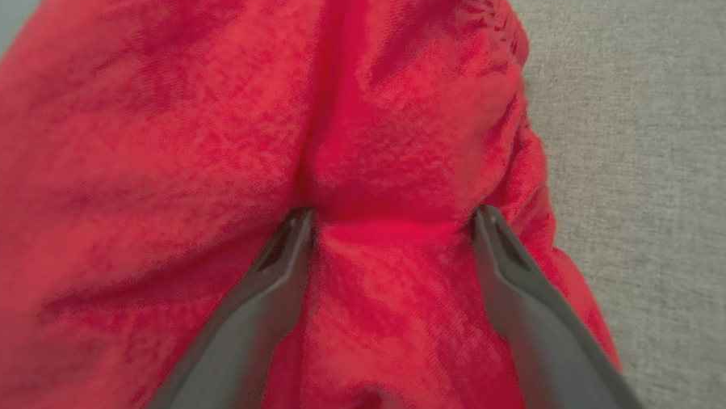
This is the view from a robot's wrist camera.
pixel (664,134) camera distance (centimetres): 12.7
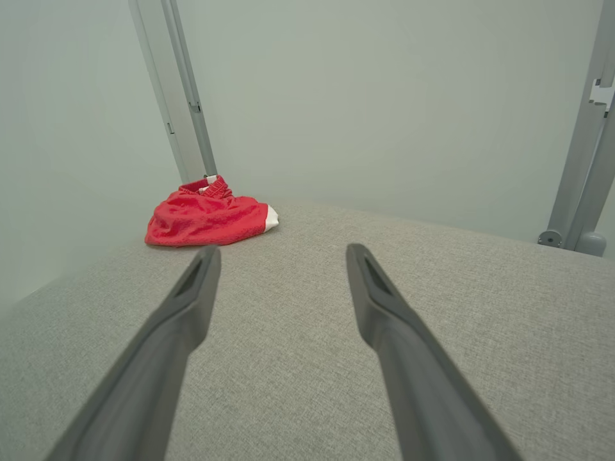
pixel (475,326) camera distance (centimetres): 26.3
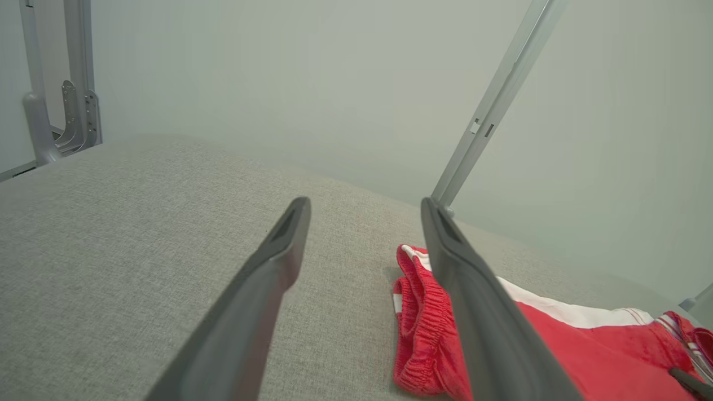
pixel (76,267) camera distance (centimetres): 18.7
